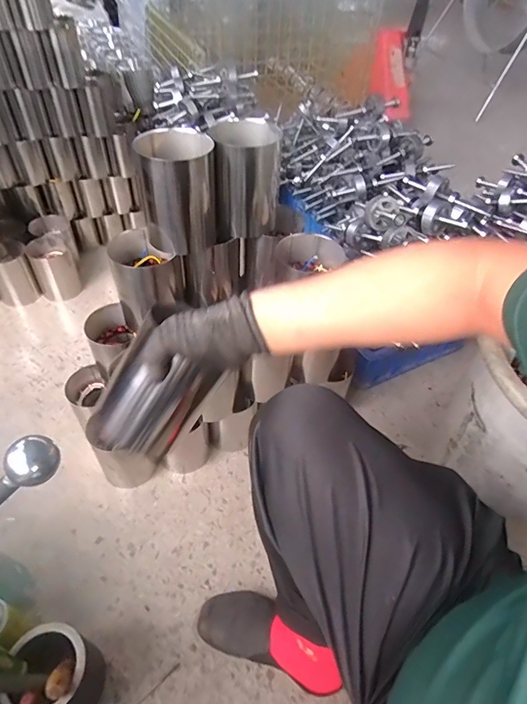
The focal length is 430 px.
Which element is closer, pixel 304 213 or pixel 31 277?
pixel 31 277

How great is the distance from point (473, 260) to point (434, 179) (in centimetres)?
69.2

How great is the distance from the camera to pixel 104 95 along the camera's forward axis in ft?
4.073

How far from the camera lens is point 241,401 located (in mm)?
929

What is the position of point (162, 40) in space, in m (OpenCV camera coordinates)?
(-0.482, -1.485, 2.038)

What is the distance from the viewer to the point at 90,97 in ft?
3.938

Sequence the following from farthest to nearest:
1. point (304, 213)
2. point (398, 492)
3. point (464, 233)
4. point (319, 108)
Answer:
point (319, 108)
point (304, 213)
point (464, 233)
point (398, 492)

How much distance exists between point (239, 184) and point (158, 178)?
145 millimetres

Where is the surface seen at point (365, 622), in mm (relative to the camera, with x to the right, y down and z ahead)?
(103, 273, 432)

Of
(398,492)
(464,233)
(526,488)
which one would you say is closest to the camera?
(398,492)

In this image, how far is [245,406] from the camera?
93.3cm

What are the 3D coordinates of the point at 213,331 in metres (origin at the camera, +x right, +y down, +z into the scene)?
(-0.051, -0.021, 0.429)

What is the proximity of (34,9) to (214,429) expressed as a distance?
43.65 inches

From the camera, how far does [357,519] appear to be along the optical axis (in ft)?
1.437

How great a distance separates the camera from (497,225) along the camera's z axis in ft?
3.981

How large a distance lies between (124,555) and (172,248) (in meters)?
0.595

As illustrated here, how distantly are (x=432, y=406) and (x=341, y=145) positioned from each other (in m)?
0.852

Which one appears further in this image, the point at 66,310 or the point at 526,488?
the point at 66,310

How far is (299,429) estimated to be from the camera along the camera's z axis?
0.464 m

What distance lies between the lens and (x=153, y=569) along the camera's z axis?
32.32 inches

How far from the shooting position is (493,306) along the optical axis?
0.372 m

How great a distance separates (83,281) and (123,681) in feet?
3.533

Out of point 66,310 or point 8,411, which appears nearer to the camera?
point 8,411
